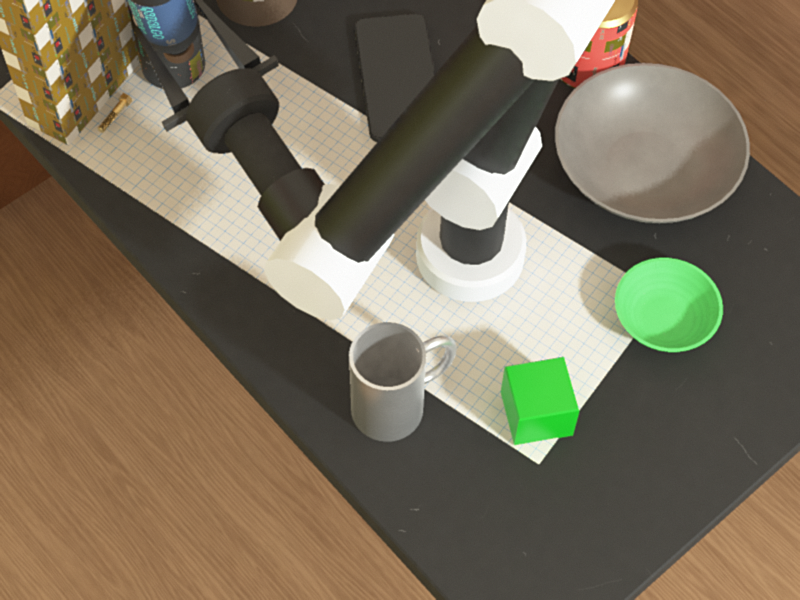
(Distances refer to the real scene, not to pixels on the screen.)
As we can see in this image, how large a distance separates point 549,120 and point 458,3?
0.179 m

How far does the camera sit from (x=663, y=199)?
4.903ft

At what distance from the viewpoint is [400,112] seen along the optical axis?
5.046 feet

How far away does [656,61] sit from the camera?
195.3 centimetres

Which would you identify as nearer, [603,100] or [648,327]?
[648,327]

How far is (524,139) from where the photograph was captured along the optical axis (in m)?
1.242

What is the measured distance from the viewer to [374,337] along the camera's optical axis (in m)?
1.320

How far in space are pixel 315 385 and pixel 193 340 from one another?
0.967 meters

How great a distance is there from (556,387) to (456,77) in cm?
32.7

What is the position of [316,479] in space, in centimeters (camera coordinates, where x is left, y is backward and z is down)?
(12.3, -221.7, 26.4)

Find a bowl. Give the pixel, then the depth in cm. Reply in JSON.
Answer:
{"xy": [652, 142], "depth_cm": 152.9}

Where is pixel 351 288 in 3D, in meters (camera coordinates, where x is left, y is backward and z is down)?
(0.041, -1.268, -0.010)

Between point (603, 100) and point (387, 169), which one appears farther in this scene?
point (603, 100)

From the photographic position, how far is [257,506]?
2195 millimetres

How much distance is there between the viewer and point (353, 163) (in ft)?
4.973

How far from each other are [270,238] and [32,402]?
935 mm

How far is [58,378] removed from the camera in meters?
2.294

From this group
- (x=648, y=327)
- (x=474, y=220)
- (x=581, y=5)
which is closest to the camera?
(x=581, y=5)

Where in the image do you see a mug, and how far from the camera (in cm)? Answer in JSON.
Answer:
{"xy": [392, 366], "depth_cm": 137.2}
